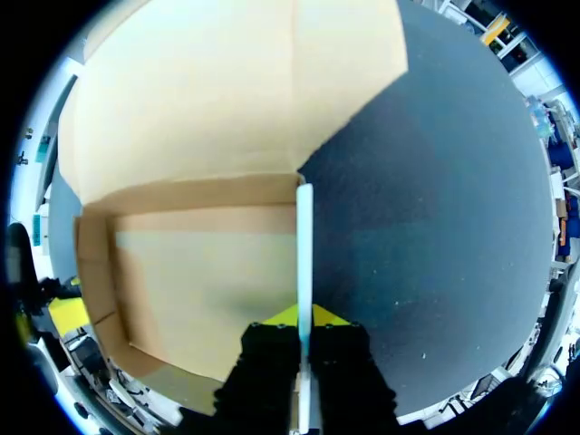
How far back from the lens is the spot at (294, 241)?
a) 10.6 centimeters
b) 18.9 centimeters
a
How far away from the viewer does the spot at (306, 175) sit?
a) 17.4 centimeters
b) 10.4 centimeters
b
How much distance separates the camera from the spot at (400, 185)?
a) 20.0 centimeters
b) 2.7 centimeters
c) 5.2 centimeters
d) 10.2 centimeters
d
How far off is the spot at (191, 164) from whoever took this picture?
a) 16.7 centimeters
b) 10.6 centimeters
b
Say how far the spot at (191, 164) is from the spot at (294, 241).
a) 8.7 centimeters
b) 16.2 centimeters
a
